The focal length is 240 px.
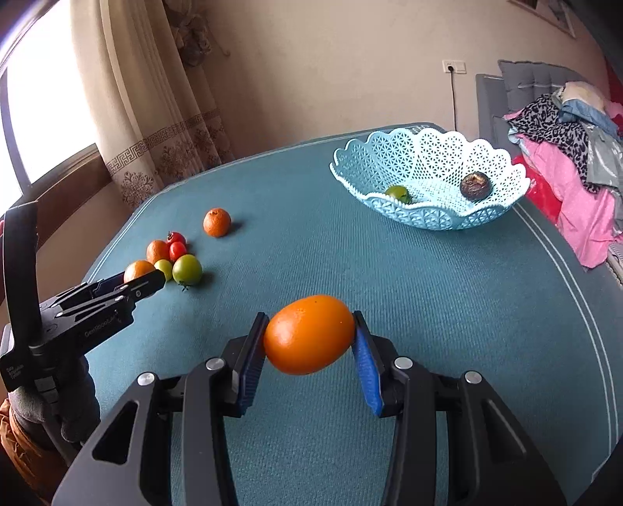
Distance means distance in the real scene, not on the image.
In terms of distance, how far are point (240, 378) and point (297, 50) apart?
1.567m

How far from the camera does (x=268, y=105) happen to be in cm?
125.3

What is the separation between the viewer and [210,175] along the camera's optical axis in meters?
0.537

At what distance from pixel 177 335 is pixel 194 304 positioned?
0.039m

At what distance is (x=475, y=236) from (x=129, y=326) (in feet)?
1.306

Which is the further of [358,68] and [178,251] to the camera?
[358,68]

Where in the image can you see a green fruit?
(398,194)

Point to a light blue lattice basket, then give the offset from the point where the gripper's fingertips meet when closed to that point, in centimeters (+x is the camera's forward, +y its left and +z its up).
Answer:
[428,210], offset (2.3, -8.3, 6.9)

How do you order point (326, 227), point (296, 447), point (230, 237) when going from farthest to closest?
point (230, 237)
point (326, 227)
point (296, 447)

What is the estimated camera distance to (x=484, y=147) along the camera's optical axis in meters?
0.222

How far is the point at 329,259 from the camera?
0.744ft

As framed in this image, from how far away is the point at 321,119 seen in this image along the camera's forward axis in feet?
4.297

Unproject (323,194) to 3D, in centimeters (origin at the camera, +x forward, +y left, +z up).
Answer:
(31.8, -2.0, 8.5)

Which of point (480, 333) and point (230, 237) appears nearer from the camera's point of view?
point (480, 333)

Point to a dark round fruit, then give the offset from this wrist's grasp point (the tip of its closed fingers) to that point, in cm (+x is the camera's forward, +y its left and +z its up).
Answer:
[475, 187], offset (7.8, -18.1, 11.3)

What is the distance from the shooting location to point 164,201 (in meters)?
0.495

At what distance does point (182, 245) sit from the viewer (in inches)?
11.25

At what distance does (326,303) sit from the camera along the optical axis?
0.104 m

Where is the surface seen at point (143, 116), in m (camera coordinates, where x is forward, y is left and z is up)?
(0.613, 0.614, 0.521)

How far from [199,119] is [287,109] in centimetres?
56.3
